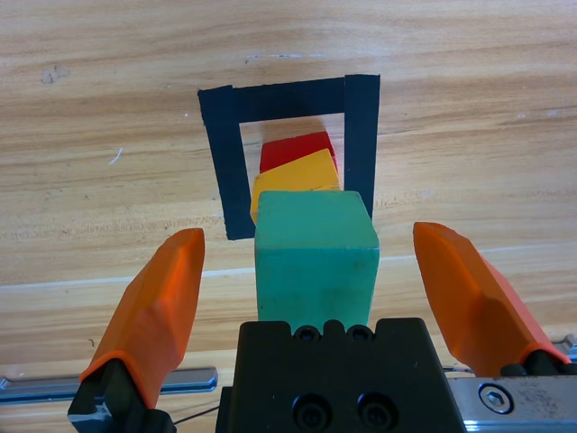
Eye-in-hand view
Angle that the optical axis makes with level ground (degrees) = 59
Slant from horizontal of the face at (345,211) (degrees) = 89
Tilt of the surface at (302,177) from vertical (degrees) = 4
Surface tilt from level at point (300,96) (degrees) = 0
